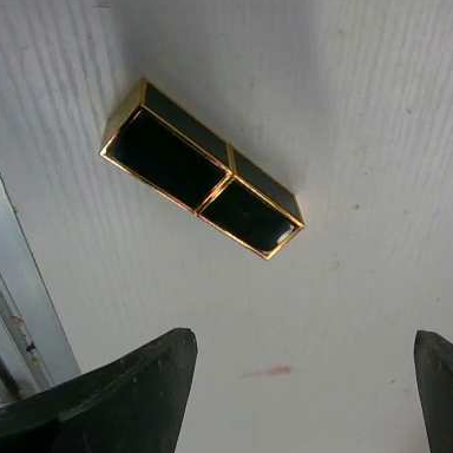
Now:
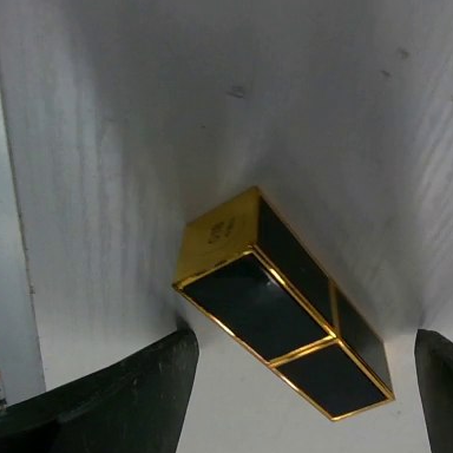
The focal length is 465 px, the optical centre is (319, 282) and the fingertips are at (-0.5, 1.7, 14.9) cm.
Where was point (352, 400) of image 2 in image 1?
[272, 233]
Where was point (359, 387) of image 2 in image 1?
[272, 219]
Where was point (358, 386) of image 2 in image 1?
[271, 218]
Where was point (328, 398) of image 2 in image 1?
[253, 235]
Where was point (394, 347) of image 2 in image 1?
[305, 198]
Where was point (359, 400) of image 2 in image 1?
[277, 232]
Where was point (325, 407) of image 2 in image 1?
[255, 246]
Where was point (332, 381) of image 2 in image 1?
[249, 218]
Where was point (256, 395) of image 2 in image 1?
[215, 270]
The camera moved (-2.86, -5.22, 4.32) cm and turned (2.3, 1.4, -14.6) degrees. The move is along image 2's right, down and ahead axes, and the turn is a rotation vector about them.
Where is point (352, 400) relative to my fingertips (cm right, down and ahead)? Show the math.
Match in image 1: (272, 233)
Lens distortion: small
Corrected for the turn = (272, 233) rotated by (-2.3, -1.4, 14.6) degrees = (272, 240)
Disparity in y = 240 - 400 = -160 px
Pixels from centre = 240 - 282 = -42 px
Depth = (focal length * move down - pixels from centre * move ahead) / disparity = (465 * (-5.22) - (-42) * 4.32) / (-160) = (-2427.3 - (-181.44)) / (-160) = -2245.86 / (-160) = 14.0 cm
Right of the camera = (x - centre x) * depth / focal length = (352 - 319) * 14.0 / 465 = 1.0 cm
Down from the camera = (y - centre y) * depth / focal length = (400 - 282) * 14.0 / 465 = 3.6 cm
Offset = (right, down, depth) - fingertips = (1.0, 3.6, 14.0) - (-0.5, 1.7, 14.9) = (1.5, 1.9, -0.9) cm
Would closing now pinch that exact spot? yes
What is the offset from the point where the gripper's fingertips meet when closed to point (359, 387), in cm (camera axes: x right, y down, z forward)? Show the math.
Match in image 1: (272, 219)
Lens distortion: small
Corrected for the turn = (272, 219) rotated by (-2.3, -1.4, 14.6) degrees = (276, 226)
Disparity in y = 226 - 387 = -161 px
Pixels from centre = 226 - 282 = -56 px
Depth = (focal length * move down - pixels from centre * move ahead) / disparity = (465 * (-5.22) - (-56) * 4.32) / (-161) = (-2427.3 - (-241.92)) / (-161) = -2185.38 / (-161) = 13.6 cm
Right of the camera = (x - centre x) * depth / focal length = (359 - 319) * 13.6 / 465 = 1.2 cm
Down from the camera = (y - centre y) * depth / focal length = (387 - 282) * 13.6 / 465 = 3.1 cm
Offset = (right, down, depth) - fingertips = (1.2, 3.1, 13.6) - (-0.5, 1.7, 14.9) = (1.7, 1.4, -1.3) cm
Would closing now pinch that exact spot? yes
